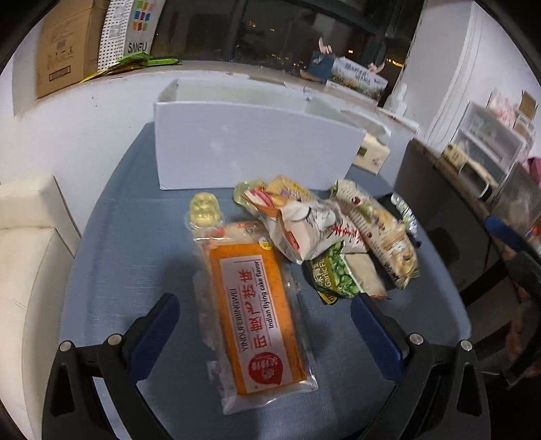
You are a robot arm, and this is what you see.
[request] Locate an orange flying-cake packet and estimate the distance from the camera (inches).
[reply] <257, 321>, 5.7 in
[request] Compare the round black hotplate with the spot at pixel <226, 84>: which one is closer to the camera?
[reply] No round black hotplate in this image
[request] Check whether the distance from the camera to the spot at pixel <129, 293> exceeds 15 in.
[reply] Nope
